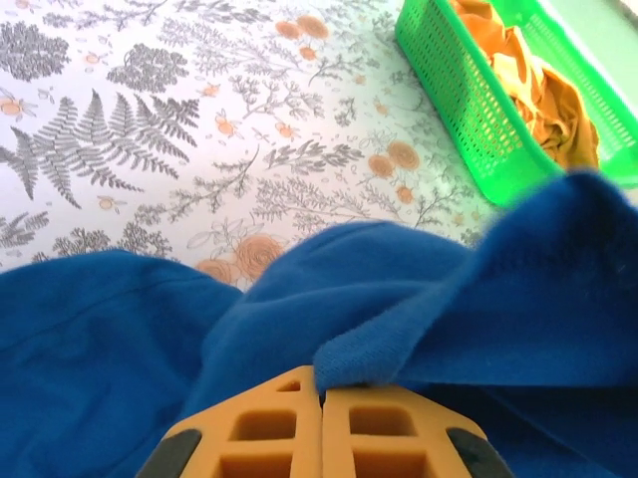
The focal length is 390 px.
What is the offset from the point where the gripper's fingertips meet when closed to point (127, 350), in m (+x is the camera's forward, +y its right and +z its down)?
(0.133, -0.111, 0.030)

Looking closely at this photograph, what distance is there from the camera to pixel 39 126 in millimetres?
282

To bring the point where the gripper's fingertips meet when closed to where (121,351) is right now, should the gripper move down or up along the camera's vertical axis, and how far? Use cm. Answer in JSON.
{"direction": "down", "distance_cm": 3.0}

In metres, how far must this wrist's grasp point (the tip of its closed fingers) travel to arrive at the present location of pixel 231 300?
0.16

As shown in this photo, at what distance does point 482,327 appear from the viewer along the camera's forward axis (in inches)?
3.41

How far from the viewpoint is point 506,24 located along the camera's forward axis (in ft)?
1.96

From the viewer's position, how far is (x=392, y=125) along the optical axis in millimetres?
448

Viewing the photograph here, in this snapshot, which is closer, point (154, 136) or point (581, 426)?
point (581, 426)

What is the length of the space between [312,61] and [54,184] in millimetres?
302

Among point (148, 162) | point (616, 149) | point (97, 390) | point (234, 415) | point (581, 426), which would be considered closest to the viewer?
point (234, 415)

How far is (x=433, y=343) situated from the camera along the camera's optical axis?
0.276 feet

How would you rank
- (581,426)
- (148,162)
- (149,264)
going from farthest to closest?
(148,162)
(149,264)
(581,426)

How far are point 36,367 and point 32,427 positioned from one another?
30 mm

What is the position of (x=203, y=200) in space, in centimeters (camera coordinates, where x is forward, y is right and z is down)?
(30.7, -8.7, -3.0)

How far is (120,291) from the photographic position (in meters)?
0.23

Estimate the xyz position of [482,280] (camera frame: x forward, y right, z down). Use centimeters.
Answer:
(8.8, 3.8, 0.9)

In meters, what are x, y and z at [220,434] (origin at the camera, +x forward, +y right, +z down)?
(0.062, -0.015, 0.031)

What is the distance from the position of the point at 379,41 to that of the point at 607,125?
32.1 cm

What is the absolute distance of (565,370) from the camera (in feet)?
0.28

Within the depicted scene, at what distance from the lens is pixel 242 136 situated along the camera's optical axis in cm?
35.3

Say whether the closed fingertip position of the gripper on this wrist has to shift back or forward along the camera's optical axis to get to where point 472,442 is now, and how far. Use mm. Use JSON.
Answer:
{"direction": "back", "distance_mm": 35}

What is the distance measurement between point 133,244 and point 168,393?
0.343 ft

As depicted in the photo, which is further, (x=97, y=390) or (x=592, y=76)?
(x=592, y=76)

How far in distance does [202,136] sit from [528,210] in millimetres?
301

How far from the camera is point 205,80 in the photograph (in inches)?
14.51

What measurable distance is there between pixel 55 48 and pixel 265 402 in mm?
371

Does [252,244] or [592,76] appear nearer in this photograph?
[252,244]
